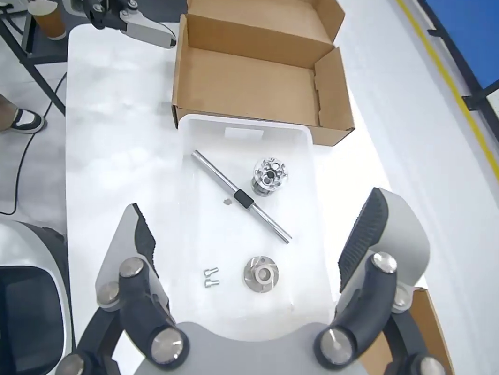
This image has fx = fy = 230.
Query: Hey, how wide's the flange located at (260, 274)?
Result: 57 mm
